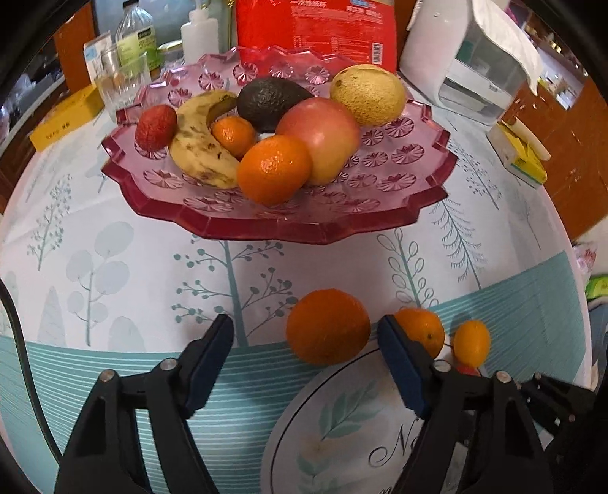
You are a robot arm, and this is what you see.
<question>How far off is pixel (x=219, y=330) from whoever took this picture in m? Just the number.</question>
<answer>0.095</answer>
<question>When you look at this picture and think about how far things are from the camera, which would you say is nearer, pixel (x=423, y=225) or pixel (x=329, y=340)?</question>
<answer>pixel (x=329, y=340)</answer>
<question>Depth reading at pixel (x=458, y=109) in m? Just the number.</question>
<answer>0.325</answer>
